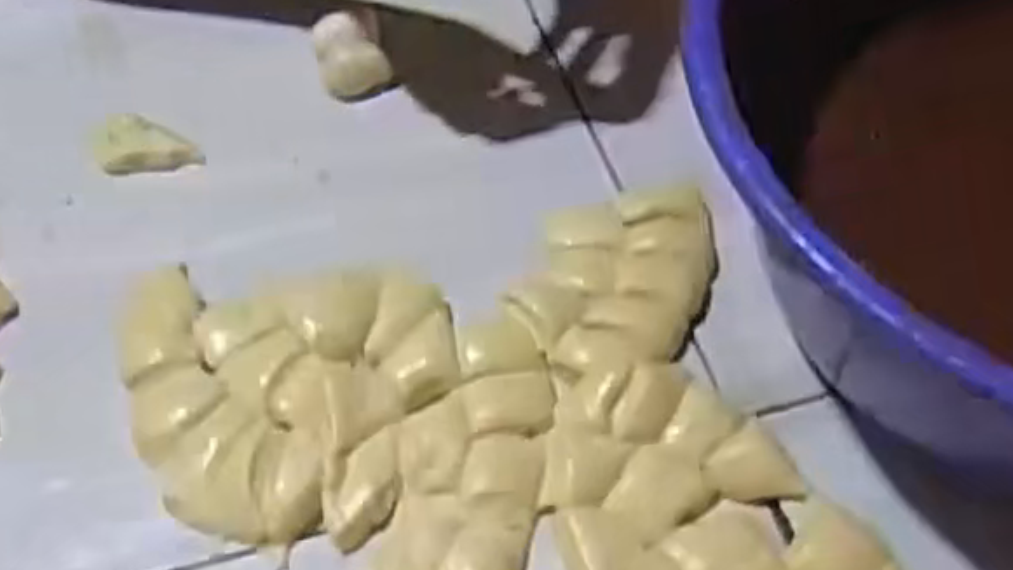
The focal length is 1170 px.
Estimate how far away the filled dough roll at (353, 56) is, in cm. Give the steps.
Edge pixels: (333, 12), (366, 100)
Actual size ~ 5.6 cm
Size in the image = sqrt((366 - 333)**2 + (100 - 12)**2) = 94 px
Depth = focal length * actual size / size in the image = 1170 * 5.6 / 94 = 69.7 cm
